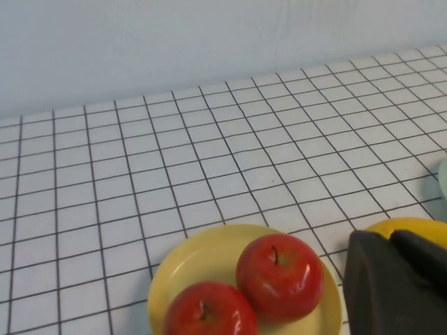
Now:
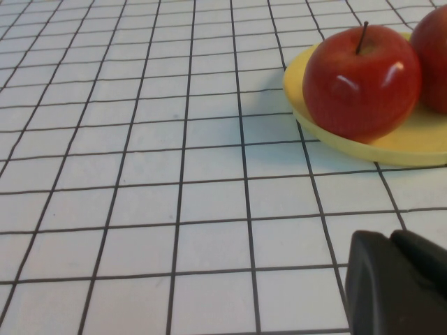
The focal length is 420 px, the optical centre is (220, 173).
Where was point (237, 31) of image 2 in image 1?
[104, 216]
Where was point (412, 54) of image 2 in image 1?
[248, 317]
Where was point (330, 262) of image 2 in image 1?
out of view
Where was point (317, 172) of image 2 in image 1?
out of view
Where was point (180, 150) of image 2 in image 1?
out of view
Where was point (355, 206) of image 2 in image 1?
out of view
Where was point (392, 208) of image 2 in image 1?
out of view
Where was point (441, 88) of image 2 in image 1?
[278, 320]
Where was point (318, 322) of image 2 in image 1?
out of view
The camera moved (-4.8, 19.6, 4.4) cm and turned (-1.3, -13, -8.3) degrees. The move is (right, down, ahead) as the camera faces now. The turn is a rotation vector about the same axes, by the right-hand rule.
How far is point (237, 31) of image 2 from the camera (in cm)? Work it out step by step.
In image 1: (104, 216)
Lens distortion: small
Without the rotation = (104, 216) rotated by (1.3, 13, 8.3) degrees = (198, 195)
Parallax in y = 195 − 31 = 164 px
Pixels from centre = 195 − 173 = 22 px
Depth = (focal length × move down − pixels from centre × move ahead) / parallax = (420 × 19.6 − 22 × 4.4) / 164 = (8232 − 96.8) / 164 = 8135.2 / 164 = 49.6 cm
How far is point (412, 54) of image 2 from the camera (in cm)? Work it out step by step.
In image 1: (248, 317)
Lens distortion: small
Without the rotation = (248, 317) rotated by (1.3, 13, 8.3) degrees = (324, 321)
Parallax in y = 321 − 54 = 267 px
Pixels from centre = 321 − 173 = 148 px
Depth = (focal length × move down − pixels from centre × move ahead) / parallax = (420 × 19.6 − 148 × 4.4) / 267 = (8232 − 651.2) / 267 = 7580.8 / 267 = 28.4 cm
